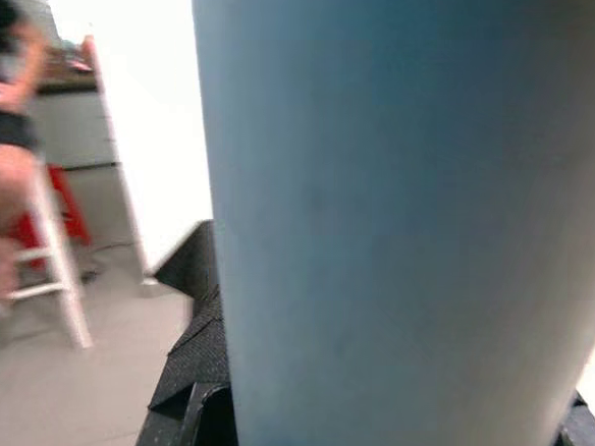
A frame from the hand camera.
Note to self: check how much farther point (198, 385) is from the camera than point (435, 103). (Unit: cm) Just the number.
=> 2.7
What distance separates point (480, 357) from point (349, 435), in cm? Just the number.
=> 2.2
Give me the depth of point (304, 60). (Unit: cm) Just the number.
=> 4.0
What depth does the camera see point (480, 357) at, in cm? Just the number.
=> 4.9
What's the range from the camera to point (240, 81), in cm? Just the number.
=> 4.5
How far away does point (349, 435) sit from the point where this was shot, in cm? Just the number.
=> 5.9
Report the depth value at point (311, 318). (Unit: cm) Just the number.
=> 5.1
